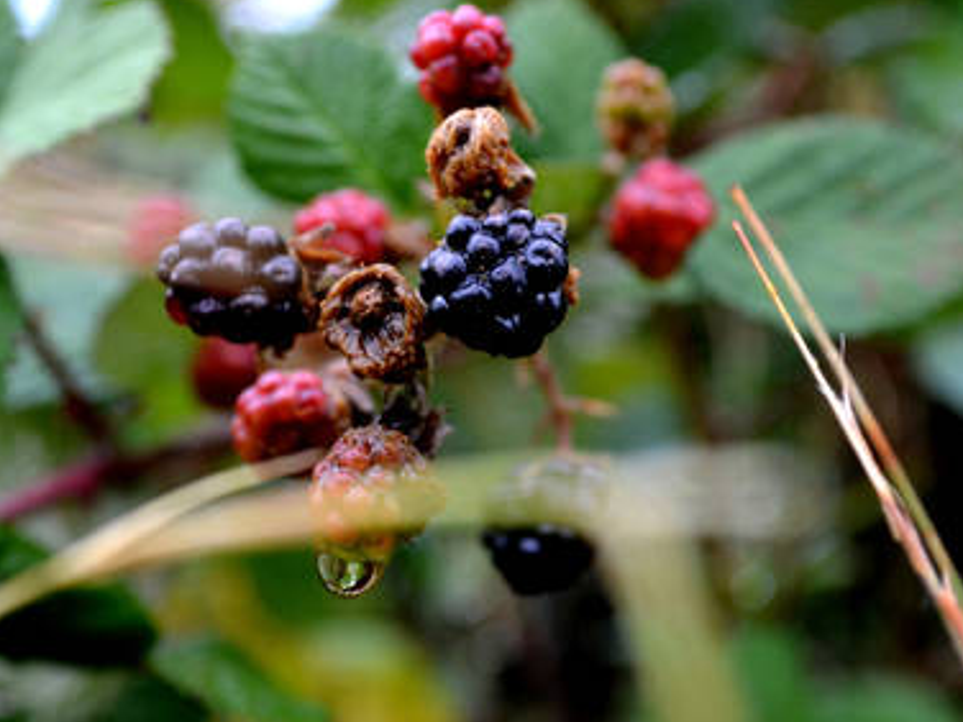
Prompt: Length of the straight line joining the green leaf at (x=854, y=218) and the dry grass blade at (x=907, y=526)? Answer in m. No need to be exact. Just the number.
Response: 0.10

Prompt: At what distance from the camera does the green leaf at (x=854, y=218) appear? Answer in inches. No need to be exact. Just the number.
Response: 11

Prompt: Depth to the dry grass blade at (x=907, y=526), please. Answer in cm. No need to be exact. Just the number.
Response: 20

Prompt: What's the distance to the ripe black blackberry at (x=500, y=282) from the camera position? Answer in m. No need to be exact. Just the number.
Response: 0.20

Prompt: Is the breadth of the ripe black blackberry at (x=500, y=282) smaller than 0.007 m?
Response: No.

